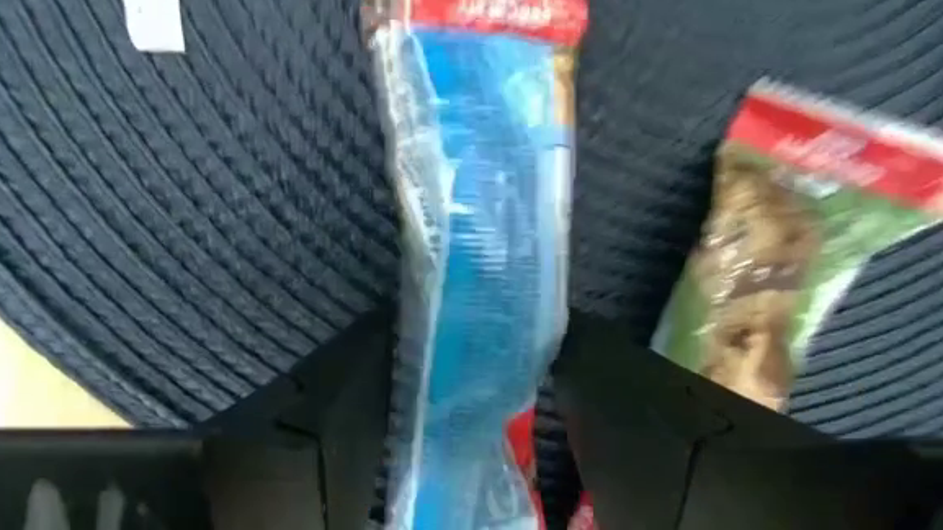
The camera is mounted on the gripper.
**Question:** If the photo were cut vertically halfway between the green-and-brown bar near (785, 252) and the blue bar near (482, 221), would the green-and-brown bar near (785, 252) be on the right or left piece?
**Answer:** Right

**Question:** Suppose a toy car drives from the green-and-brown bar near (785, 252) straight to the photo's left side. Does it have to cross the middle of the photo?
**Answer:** Yes

